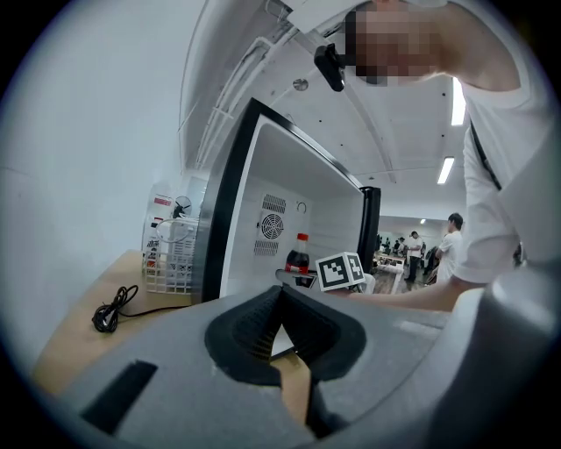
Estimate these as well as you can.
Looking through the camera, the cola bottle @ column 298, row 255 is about 331 mm away.
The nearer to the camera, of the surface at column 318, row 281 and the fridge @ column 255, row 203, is the surface at column 318, row 281.
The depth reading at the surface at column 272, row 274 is 450 mm.
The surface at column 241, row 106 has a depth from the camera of 2420 mm.
